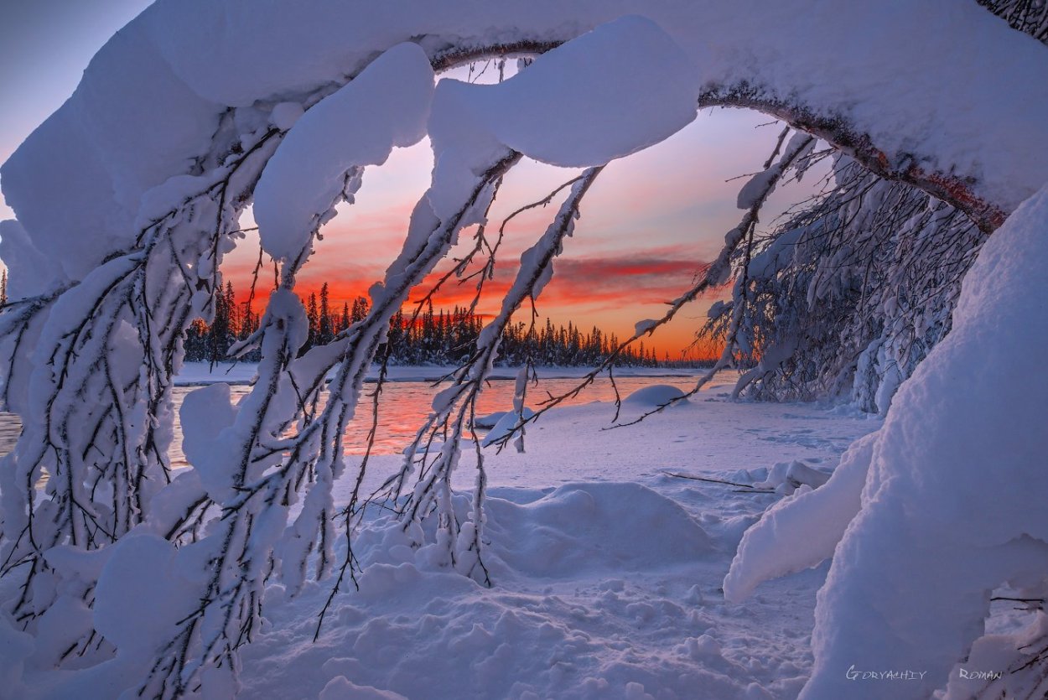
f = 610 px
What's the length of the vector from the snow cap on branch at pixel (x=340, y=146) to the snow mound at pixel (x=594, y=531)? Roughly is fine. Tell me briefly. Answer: My estimate is 2.7 m.
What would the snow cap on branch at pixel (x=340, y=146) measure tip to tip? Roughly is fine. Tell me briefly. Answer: close to 0.5 m
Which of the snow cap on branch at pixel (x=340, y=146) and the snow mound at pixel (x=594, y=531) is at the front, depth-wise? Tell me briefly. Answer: That's the snow cap on branch.
